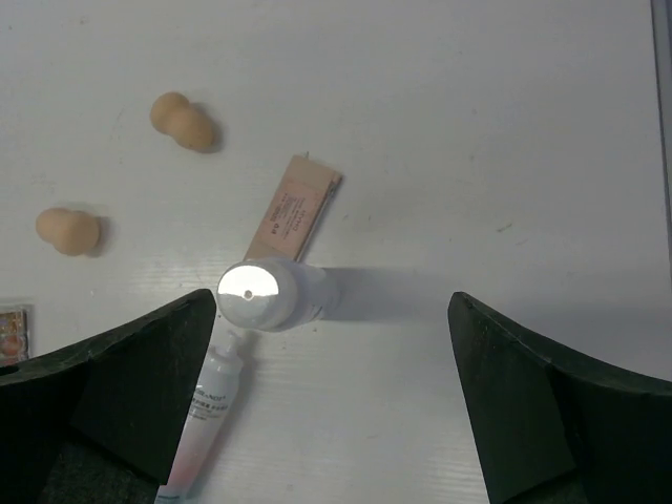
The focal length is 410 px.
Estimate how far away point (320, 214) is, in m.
0.355
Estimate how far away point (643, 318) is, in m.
0.314
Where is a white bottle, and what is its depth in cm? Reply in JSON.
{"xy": [274, 294], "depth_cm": 20.0}
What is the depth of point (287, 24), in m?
0.380
